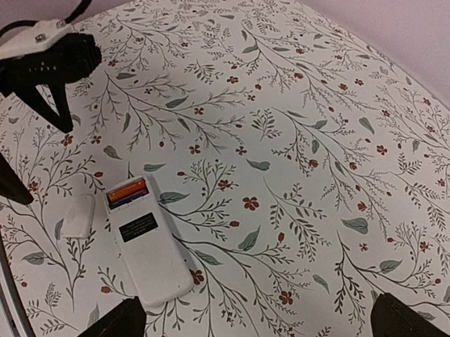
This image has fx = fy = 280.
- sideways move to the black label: 10.6 cm left
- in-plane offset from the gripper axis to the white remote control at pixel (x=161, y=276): 8.2 cm left / 9.0 cm down
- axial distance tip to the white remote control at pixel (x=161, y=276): 10.3 cm
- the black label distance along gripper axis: 14.3 cm
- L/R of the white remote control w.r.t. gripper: Left
